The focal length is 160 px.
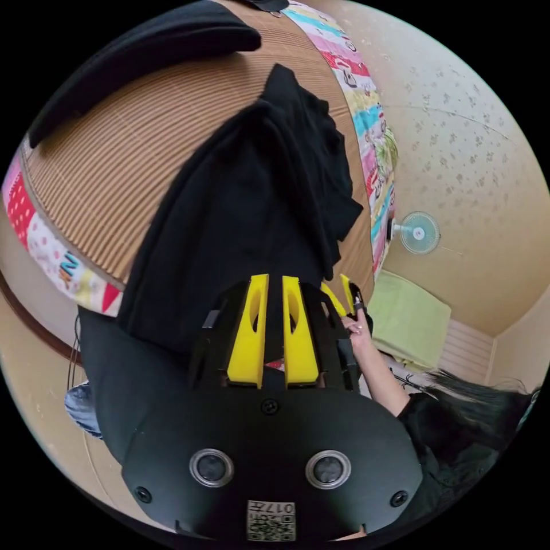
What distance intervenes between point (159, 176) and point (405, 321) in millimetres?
2733

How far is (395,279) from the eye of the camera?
2.10 metres

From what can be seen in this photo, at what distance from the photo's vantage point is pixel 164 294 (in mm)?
207

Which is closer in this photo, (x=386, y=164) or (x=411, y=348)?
(x=386, y=164)

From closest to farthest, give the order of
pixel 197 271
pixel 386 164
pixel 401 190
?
pixel 197 271 → pixel 386 164 → pixel 401 190

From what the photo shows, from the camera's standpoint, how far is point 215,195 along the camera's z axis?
22.4cm

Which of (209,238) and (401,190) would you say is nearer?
(209,238)

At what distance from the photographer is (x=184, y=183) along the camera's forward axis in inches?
7.02

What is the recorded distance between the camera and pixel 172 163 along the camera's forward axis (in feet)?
0.53

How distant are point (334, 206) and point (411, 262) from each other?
1.98 metres

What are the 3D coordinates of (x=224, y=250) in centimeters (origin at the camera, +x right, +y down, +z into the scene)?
(-9.2, -5.5, 27.0)

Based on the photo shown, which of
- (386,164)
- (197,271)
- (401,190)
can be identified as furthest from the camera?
(401,190)

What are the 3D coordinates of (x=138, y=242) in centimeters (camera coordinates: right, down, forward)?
(-18.9, -5.3, 16.7)

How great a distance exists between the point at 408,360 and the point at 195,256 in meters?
2.88

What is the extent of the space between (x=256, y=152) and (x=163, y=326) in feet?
1.10

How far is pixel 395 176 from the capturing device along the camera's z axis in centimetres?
105.5

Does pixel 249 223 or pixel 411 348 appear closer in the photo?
pixel 249 223

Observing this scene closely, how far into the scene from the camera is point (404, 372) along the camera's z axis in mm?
1823

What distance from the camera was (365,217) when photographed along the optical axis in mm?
767

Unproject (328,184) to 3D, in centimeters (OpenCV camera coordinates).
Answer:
(14.7, -28.0, 40.7)

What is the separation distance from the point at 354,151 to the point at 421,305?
7.857 feet

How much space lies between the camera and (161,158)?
14.8cm

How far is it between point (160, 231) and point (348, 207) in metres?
0.53
